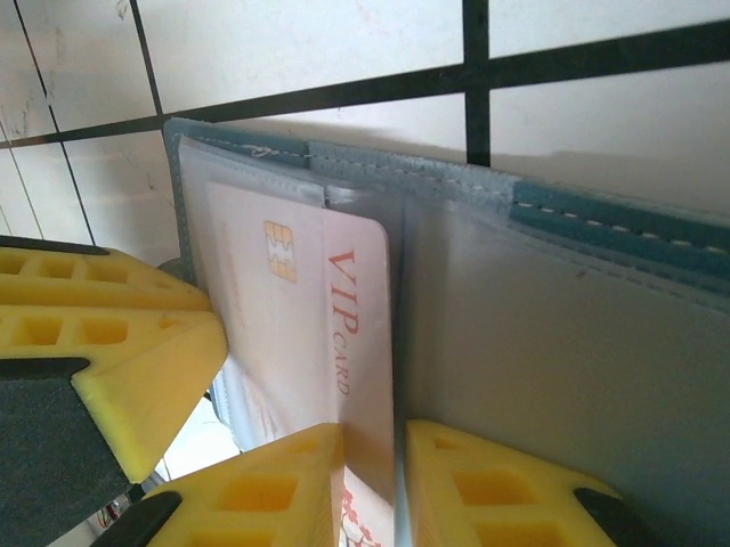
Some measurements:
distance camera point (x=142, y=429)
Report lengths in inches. 4.0 inches
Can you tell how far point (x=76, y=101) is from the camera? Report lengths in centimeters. 16.6 centimeters
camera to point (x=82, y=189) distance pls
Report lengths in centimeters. 19.6 centimeters
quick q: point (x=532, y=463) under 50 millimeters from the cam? no
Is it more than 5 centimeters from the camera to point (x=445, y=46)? yes
